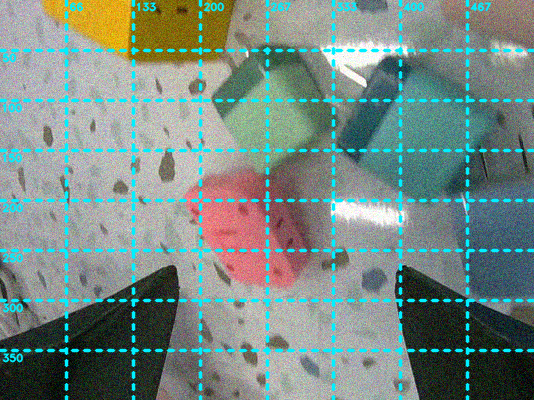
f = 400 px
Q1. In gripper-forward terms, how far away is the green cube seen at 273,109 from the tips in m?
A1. roughly 0.063 m

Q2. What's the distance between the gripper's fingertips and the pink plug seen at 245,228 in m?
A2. roughly 0.055 m

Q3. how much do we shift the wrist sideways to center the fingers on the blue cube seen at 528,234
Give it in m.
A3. right 0.082 m

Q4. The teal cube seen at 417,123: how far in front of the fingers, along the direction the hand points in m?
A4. roughly 0.035 m

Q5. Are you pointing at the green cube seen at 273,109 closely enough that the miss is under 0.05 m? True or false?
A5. true

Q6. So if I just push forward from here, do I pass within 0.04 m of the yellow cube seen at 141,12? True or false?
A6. false

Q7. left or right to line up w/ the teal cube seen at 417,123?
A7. right

